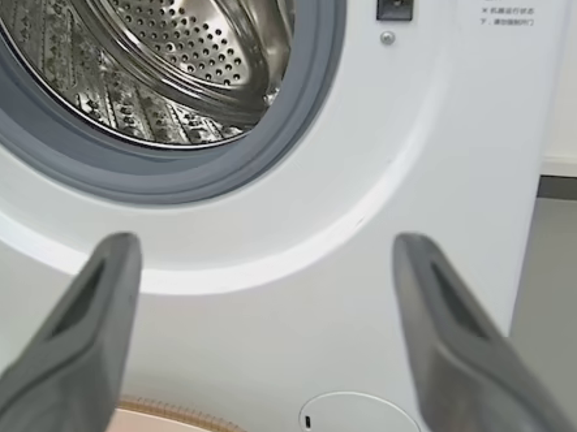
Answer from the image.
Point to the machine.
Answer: column 236, row 275
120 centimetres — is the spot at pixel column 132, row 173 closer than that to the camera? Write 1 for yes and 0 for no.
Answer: 1
